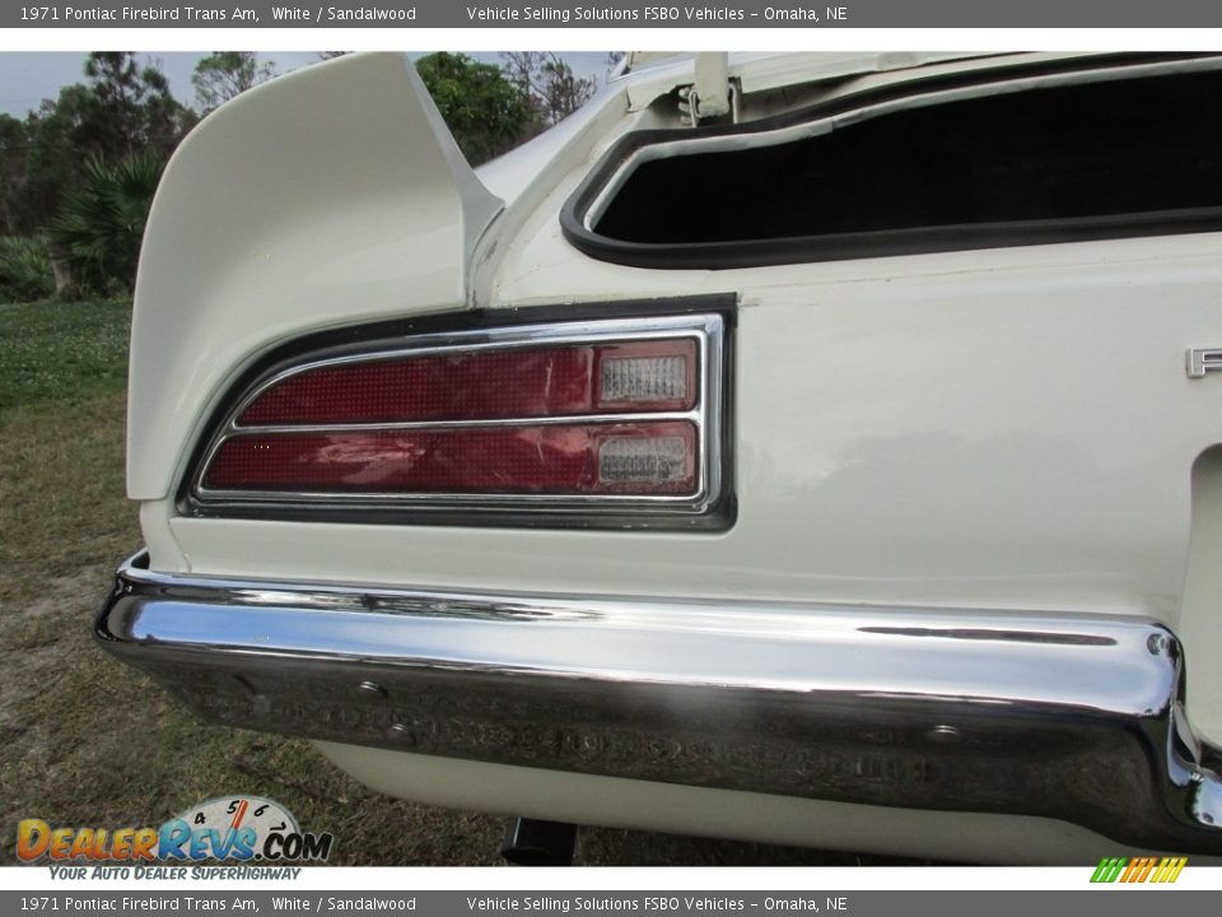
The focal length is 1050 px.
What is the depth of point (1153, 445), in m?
0.655
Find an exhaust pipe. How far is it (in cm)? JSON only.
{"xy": [539, 842], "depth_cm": 101.0}
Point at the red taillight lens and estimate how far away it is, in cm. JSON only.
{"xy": [485, 422], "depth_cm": 75.3}
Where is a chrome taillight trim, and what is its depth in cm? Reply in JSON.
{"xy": [507, 501], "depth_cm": 75.9}
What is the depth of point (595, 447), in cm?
73.7
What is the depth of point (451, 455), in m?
0.764
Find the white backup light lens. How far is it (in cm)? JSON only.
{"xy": [644, 460], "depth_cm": 72.9}
